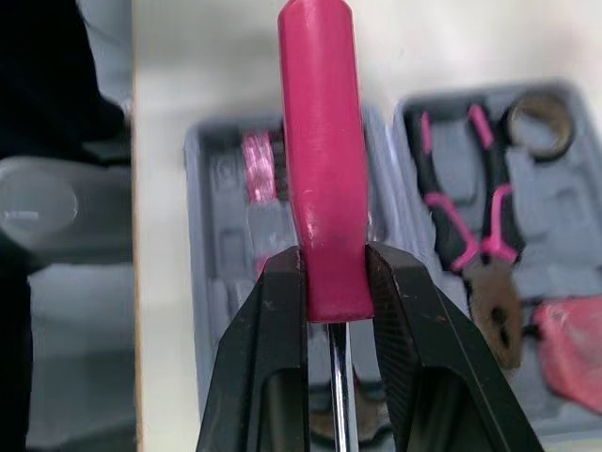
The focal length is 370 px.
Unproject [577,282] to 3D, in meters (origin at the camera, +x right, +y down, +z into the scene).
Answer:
(0.152, 0.029, 0.198)

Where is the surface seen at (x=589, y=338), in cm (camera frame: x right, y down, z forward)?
(14.8, 5.6, 18.5)

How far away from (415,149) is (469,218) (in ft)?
0.169

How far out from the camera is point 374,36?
258mm

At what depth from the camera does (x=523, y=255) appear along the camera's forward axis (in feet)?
0.670

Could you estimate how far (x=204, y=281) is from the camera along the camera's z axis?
0.195m

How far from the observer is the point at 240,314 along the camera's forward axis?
6.8 cm

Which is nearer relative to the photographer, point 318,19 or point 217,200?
point 318,19

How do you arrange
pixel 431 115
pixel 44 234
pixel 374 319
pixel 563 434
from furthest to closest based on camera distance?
pixel 44 234 → pixel 431 115 → pixel 563 434 → pixel 374 319

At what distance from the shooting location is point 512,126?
8.87 inches

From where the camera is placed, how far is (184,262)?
216 mm

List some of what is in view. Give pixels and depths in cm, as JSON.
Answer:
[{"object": "pink-handled screwdriver", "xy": [319, 170], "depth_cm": 9.6}]

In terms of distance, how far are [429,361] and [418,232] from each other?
0.153 meters

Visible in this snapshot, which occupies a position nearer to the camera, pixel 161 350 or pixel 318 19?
pixel 318 19

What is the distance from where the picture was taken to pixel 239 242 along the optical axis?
0.686ft

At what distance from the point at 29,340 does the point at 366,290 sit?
314 millimetres

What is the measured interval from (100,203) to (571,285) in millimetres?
361

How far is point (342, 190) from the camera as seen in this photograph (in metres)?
0.095
